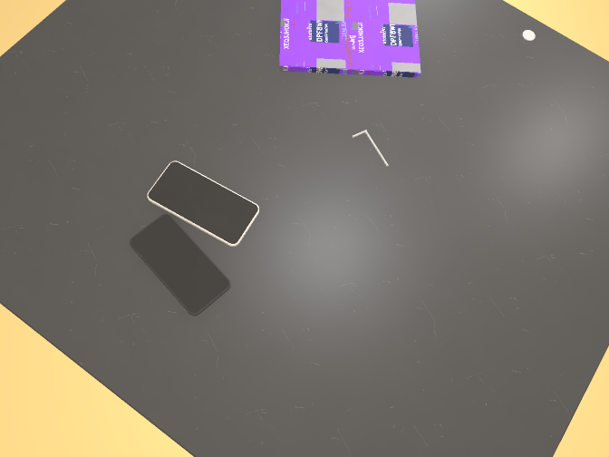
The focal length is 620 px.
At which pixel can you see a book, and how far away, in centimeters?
(350,37), 106.7 centimeters

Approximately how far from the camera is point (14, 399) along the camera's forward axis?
151.7 centimetres

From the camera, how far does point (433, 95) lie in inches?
41.43

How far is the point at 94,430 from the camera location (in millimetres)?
1505

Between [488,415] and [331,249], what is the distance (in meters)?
0.32

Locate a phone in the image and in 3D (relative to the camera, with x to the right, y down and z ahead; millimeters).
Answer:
(203, 203), at (-153, -38, 935)

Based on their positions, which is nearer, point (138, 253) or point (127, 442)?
point (138, 253)

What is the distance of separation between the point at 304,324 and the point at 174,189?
28.4 cm

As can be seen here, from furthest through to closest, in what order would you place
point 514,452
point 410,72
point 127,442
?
point 127,442 → point 410,72 → point 514,452

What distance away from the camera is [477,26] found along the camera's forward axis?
1.12 meters

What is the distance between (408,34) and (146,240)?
1.886ft

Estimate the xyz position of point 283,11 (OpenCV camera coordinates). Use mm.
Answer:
(-37, -379, 1078)

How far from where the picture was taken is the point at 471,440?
33.20 inches

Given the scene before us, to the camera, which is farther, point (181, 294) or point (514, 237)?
point (514, 237)

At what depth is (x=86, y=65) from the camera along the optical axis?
102.1cm

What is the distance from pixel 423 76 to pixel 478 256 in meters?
0.33

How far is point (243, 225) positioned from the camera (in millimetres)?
927

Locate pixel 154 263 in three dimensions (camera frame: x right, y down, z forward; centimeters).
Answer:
(-21.8, 5.1, 89.4)

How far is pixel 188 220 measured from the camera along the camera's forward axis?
92.3 cm
